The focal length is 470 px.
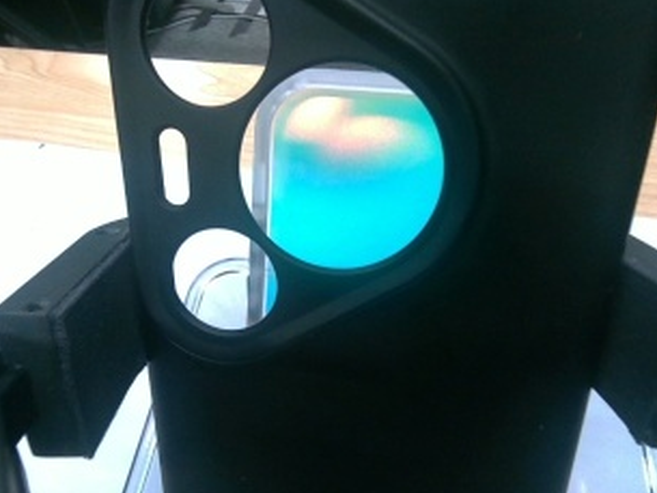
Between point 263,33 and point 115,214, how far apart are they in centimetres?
130.2

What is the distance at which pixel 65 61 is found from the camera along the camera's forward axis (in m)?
0.323

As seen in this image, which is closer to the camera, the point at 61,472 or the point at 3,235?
the point at 61,472

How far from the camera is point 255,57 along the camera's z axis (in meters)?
1.305

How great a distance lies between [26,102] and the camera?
0.302m

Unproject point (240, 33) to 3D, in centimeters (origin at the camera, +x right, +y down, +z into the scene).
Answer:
(-26.2, -63.0, 137.4)

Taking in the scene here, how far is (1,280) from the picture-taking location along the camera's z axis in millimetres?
204

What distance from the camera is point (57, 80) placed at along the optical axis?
312mm

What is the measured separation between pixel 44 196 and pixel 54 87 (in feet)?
0.400

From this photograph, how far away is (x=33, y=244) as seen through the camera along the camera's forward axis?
0.213 m

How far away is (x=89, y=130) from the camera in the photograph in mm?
283

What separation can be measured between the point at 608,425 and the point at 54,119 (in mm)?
329

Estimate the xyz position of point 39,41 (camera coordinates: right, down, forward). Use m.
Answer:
(-0.758, -0.538, 1.199)

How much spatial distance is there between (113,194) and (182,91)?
10.2 cm

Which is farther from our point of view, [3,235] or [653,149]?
[653,149]

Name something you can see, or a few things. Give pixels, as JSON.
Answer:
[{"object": "clear tray", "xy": [214, 287]}]

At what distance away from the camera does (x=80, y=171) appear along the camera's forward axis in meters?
0.236
